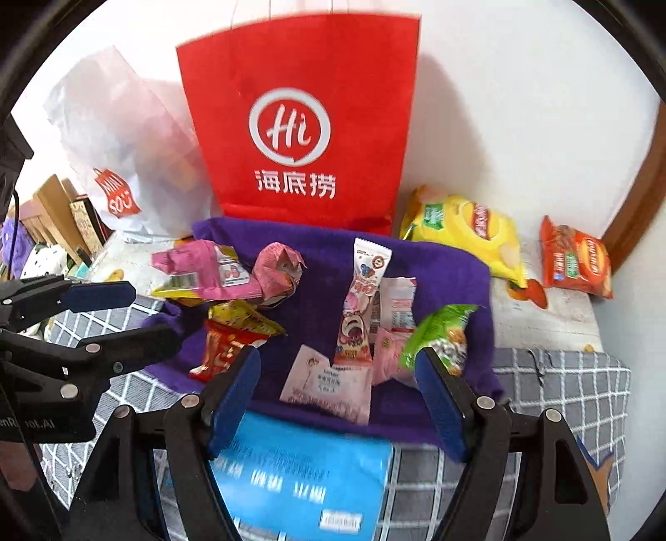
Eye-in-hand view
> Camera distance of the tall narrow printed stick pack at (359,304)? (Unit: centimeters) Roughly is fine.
The distance between the lens and the tall narrow printed stick pack at (359,304) is 23 cm.
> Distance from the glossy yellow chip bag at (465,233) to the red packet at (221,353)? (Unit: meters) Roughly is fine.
distance from the red packet at (221,353) to the glossy yellow chip bag at (465,233) is roughly 0.30 m
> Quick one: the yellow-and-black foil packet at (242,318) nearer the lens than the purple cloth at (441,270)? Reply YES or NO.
YES.
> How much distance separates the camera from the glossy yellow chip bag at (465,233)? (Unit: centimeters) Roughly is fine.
From where the picture was taken, the glossy yellow chip bag at (465,233) is about 29 cm away.
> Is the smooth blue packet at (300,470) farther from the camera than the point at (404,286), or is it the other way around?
Out of the smooth blue packet at (300,470) and the point at (404,286), the one further from the camera is the point at (404,286).
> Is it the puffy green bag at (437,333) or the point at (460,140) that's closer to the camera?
Of the puffy green bag at (437,333) and the point at (460,140), the lower depth value goes to the puffy green bag at (437,333).
